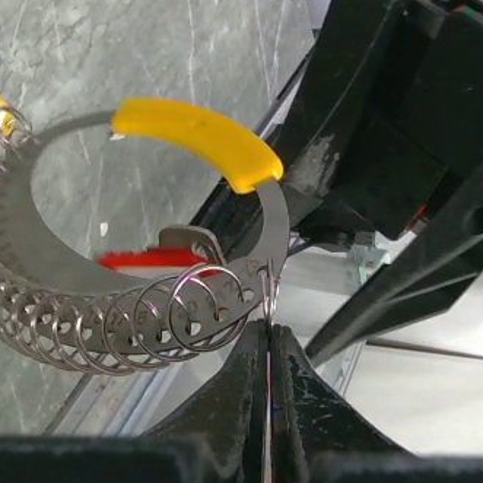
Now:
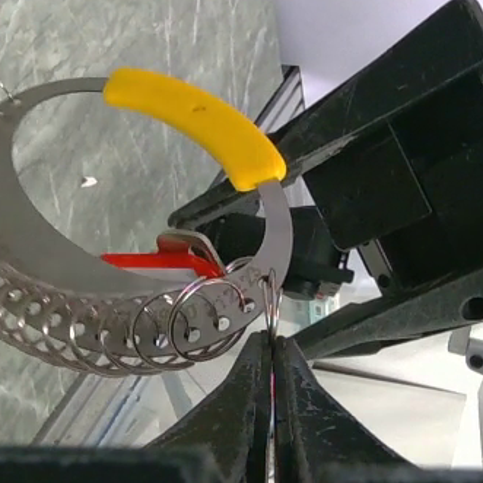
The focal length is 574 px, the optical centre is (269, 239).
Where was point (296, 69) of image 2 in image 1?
hidden
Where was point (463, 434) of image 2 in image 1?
out of view
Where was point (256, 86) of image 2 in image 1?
[285, 48]
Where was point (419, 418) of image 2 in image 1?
out of view
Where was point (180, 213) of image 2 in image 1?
moved
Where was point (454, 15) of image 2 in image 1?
moved
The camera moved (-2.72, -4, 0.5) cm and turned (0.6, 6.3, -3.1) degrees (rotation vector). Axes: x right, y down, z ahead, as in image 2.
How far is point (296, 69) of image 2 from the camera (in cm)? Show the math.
In image 1: hidden, so can't triangulate
Estimated depth ~ 76.5 cm
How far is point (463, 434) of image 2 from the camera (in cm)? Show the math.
In image 1: out of view, so can't triangulate
Estimated depth ~ 157.4 cm
